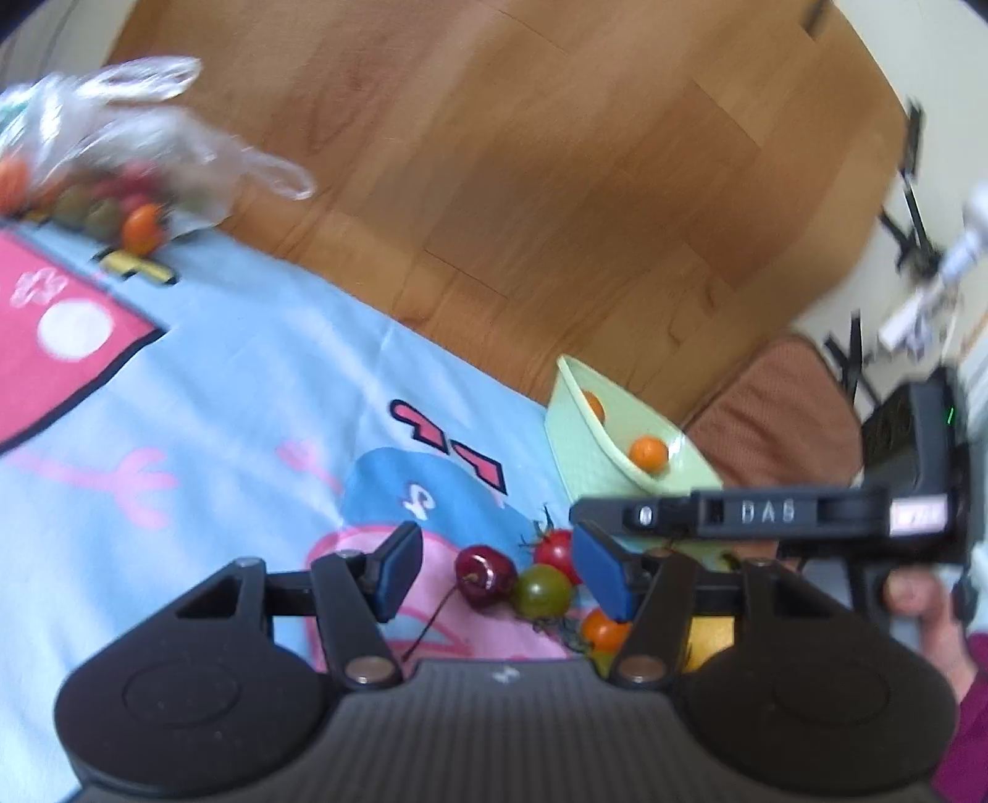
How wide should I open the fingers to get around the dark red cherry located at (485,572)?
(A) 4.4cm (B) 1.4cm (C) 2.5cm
C

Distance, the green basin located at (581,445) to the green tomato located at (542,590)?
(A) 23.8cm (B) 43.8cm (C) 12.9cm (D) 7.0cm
C

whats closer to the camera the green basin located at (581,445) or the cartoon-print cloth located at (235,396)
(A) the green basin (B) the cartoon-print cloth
B

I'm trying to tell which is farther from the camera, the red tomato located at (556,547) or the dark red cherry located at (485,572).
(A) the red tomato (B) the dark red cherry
A

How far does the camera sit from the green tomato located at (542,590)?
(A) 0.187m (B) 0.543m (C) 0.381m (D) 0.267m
A

